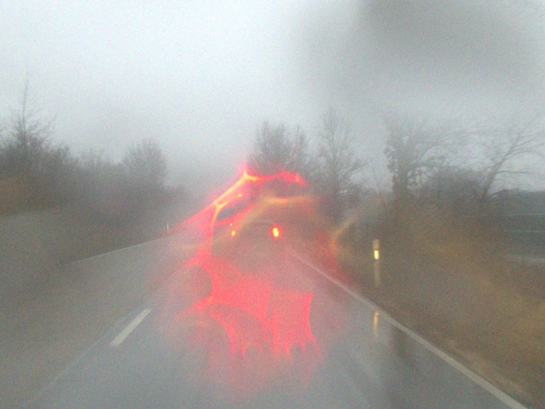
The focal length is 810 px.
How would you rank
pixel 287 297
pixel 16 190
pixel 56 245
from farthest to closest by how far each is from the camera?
pixel 56 245 → pixel 16 190 → pixel 287 297

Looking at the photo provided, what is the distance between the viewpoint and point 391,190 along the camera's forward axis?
28.8 metres

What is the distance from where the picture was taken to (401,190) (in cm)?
2873

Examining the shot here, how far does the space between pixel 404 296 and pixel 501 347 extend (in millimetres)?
6181

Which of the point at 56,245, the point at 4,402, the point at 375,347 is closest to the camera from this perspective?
the point at 4,402

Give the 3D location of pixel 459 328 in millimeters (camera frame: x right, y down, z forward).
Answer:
(2603, 1648, 11342)

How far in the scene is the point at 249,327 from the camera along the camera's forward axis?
69.0ft

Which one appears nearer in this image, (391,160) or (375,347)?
(375,347)

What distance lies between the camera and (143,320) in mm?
12046

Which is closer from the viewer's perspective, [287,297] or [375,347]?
[375,347]

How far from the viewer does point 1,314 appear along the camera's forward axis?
12.8 m

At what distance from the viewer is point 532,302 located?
1736cm

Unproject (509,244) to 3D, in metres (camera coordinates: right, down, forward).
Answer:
(7.02, 1.13, 24.16)

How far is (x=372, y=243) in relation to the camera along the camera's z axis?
18.4m

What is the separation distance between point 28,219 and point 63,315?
2681 cm

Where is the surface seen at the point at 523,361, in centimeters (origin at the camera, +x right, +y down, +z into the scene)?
(278, 165, 902)

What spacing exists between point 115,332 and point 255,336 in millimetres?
10670

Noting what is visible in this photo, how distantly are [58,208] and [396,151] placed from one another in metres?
22.1

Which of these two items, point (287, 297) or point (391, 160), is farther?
point (391, 160)

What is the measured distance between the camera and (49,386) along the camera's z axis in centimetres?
743

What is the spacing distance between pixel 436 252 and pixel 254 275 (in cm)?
831

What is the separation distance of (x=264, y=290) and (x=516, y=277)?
20.6ft

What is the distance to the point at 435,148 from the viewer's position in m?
27.9
